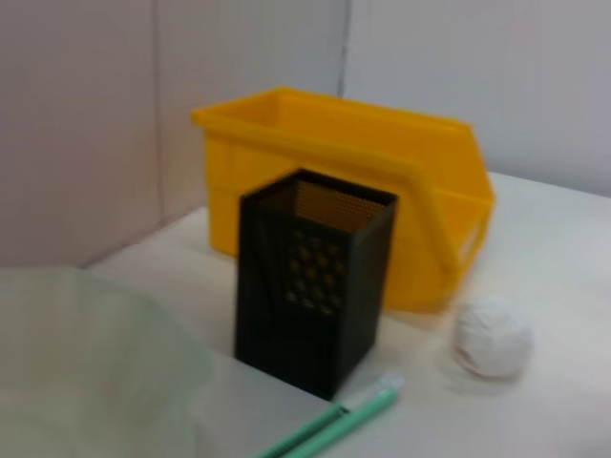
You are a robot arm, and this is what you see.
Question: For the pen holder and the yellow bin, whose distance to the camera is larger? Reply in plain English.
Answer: The yellow bin is the farther one.

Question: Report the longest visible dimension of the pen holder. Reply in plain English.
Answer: It's 0.132 metres long.

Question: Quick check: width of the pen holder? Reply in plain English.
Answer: Somewhere near 0.093 metres.

